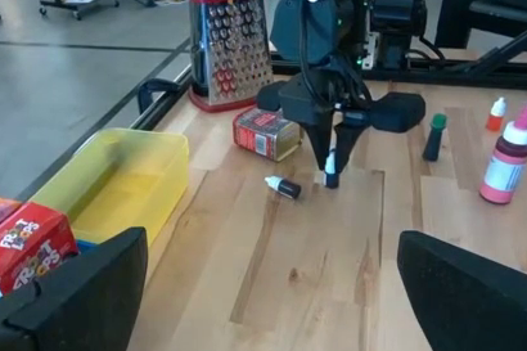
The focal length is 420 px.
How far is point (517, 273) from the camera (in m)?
0.079
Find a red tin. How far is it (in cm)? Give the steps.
Location: (266, 133)
Edges: (234, 119), (297, 145)
Apparent size = √((297 − 234)² + (145 − 119)²) = 68 px
Physical size ≈ 8.4 cm
Depth = focal length × physical size ÷ apparent size = 420 × 8.4 ÷ 68 = 51.9 cm
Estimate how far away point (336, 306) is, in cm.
35.5
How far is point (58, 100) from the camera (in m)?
2.275
